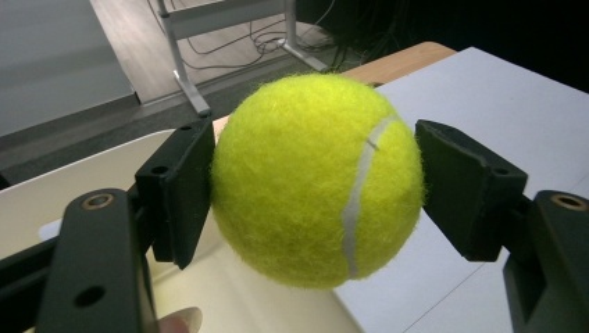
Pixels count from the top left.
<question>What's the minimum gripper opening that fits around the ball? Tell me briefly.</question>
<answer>Around 67 mm, I'd say.</answer>
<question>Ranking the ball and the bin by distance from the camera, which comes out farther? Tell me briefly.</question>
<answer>The bin, by depth.</answer>
